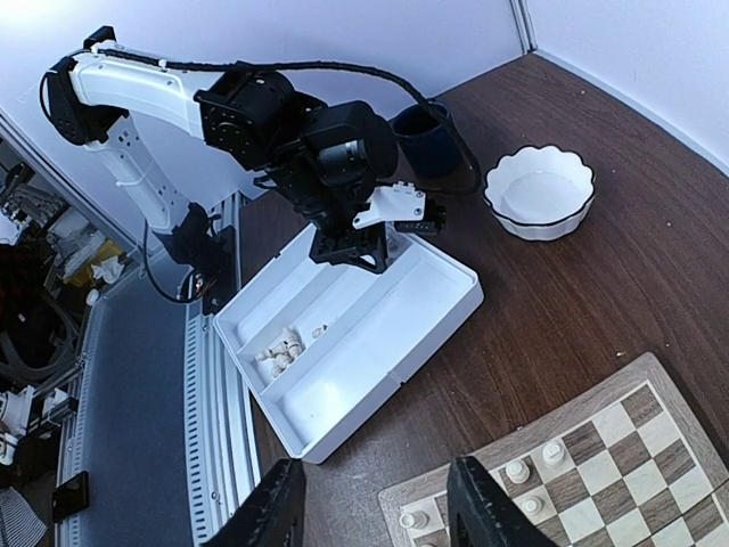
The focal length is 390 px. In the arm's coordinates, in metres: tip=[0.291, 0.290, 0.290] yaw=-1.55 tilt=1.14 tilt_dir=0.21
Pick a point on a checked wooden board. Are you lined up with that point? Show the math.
Checked wooden board: pixel (641, 478)
Spot straight below the gripper: (494, 511)
Gap right in the image: about 0.131 m
Gap up in the image: about -0.002 m
Image right, in the arm's axes = (cos(yaw), sin(yaw)) = (cos(-1.55), sin(-1.55)) = (0.021, -1.000)
Image up, in the arm's axes = (-sin(yaw), cos(yaw)) = (1.000, 0.021)
Move = gap right * image right + gap up * image up = 0.131 * (0.021, -1.000) + (-0.002) * (1.000, 0.021) = (0.001, -0.131) m
New position = tip + move = (0.291, 0.290) + (0.001, -0.131) = (0.292, 0.159) m
Length of the move = sqrt(0.001^2 + (-0.131)^2) = 0.131 m
Lined up (within 0.02 m)? 0.131 >= 0.02, so no
